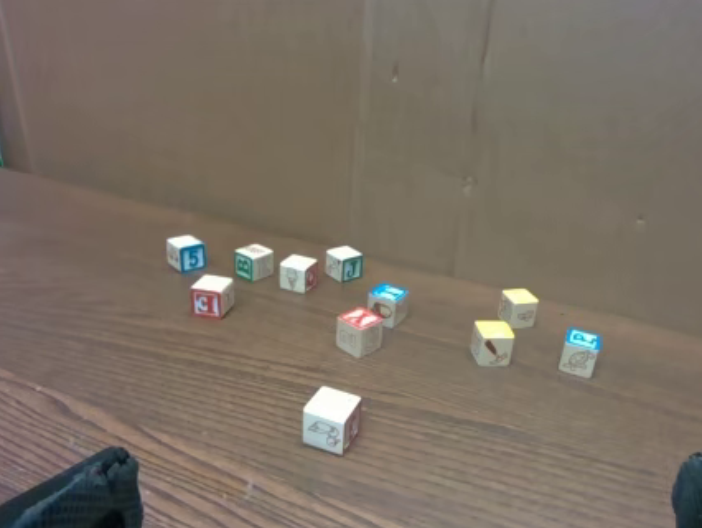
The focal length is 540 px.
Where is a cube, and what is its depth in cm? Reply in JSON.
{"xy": [328, 426], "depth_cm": 35.5}
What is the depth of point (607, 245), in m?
0.590
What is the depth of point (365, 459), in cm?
36.2
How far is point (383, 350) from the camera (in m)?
0.489
